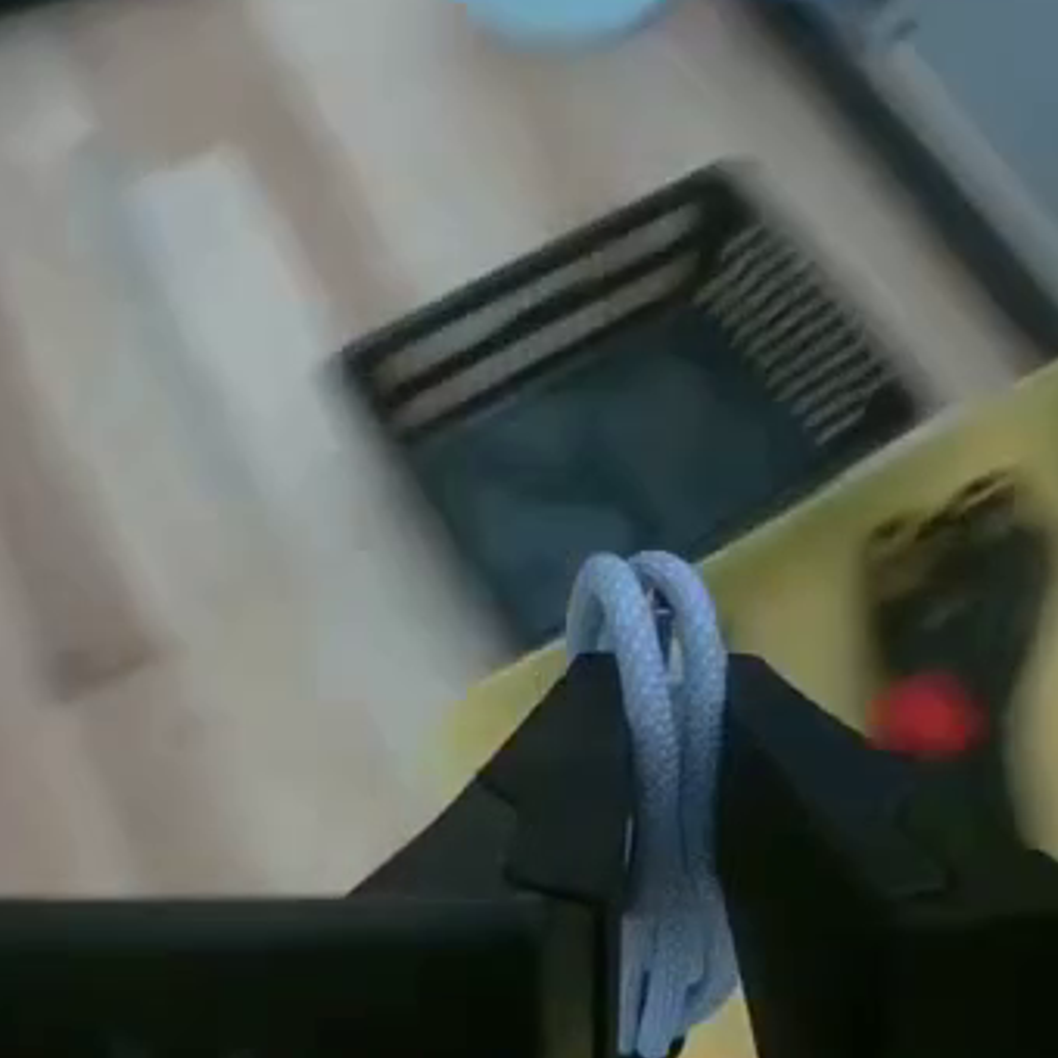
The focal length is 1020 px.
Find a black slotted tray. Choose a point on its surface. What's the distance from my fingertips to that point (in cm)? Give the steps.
Where the fingertips would meet: pixel (669, 692), depth ~ 10.9 cm
Black slotted tray: pixel (645, 384), depth ~ 36.6 cm
Forward = object depth - fingertip depth = 36.6 - 10.9 = 25.7 cm
Right of the fingertips ~ 1.6 cm
Down from the fingertips ~ -6.7 cm
Straight-line distance = sqrt(forward**2 + right**2 + down**2) = sqrt(25.7**2 + 1.6**2 + (-6.7)**2) = 26.6 cm
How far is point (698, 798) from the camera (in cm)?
9.5
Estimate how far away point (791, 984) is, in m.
0.075
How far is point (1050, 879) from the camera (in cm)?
6.2
